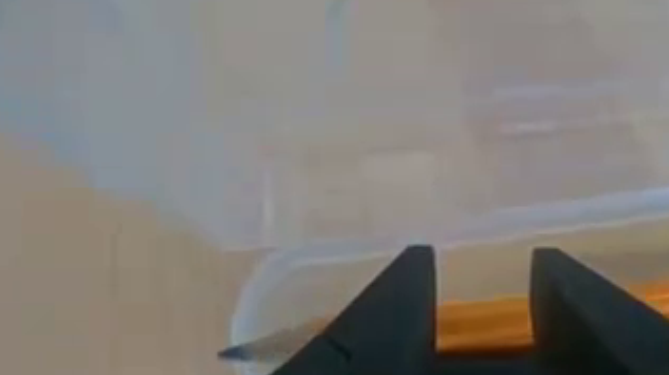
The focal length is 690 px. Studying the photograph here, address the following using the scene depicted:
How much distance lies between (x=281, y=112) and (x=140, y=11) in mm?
58

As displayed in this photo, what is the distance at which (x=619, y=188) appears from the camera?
18.5cm

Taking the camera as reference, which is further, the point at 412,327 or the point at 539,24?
the point at 539,24

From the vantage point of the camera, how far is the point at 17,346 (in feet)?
0.514

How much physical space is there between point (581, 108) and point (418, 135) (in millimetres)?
53

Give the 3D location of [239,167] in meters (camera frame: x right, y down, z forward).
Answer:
(-0.024, -0.005, 0.185)

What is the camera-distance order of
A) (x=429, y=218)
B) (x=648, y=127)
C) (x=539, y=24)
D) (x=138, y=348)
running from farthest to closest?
(x=539, y=24) → (x=648, y=127) → (x=429, y=218) → (x=138, y=348)

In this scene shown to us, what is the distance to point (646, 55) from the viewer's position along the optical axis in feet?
0.708

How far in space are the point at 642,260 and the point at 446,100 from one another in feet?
0.236

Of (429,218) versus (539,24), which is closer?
(429,218)

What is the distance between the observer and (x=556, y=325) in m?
0.089

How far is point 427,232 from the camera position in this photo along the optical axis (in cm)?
17.5

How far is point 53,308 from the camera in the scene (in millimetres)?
162

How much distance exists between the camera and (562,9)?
226 millimetres

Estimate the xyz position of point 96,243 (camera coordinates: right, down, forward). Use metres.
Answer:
(-0.056, 0.013, 0.171)

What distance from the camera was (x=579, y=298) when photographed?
0.271ft

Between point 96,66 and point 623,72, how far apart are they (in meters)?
0.160

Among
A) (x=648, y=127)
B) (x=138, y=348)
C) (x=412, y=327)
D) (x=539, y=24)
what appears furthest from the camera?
(x=539, y=24)

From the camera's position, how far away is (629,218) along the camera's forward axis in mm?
179

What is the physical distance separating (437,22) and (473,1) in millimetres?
18

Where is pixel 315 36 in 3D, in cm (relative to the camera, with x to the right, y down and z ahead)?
(-0.5, -4.7, 21.3)

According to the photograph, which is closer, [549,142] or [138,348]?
[138,348]

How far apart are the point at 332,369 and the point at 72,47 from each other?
6.59 inches
